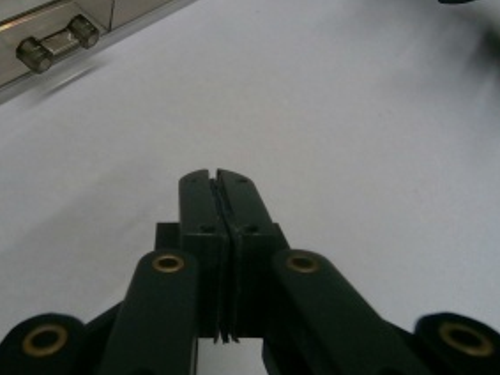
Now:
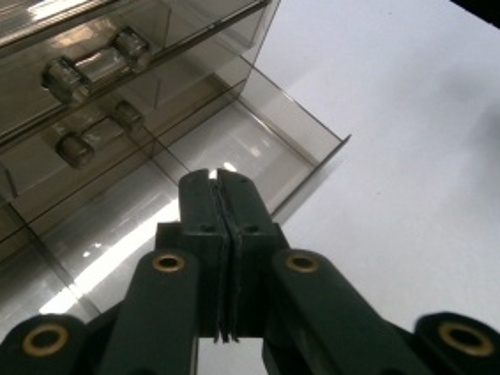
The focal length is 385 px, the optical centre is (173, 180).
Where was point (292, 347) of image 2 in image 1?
on the gripper
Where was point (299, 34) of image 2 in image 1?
out of view
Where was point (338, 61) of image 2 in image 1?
out of view
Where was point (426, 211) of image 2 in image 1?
[303, 28]
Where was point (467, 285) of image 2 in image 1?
[333, 80]
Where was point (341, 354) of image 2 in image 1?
on the gripper
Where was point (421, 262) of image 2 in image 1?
[292, 61]
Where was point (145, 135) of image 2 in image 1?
out of view
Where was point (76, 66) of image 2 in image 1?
moved
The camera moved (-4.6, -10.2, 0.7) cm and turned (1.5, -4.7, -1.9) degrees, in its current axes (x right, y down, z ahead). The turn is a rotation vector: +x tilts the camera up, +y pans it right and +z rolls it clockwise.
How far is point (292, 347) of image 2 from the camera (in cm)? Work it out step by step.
Match in image 1: it moves with the camera, so can't triangulate
Estimated depth: about 6.9 cm
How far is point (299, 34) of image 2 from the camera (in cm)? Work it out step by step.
Match in image 1: out of view, so can't triangulate
Estimated depth: about 29.2 cm
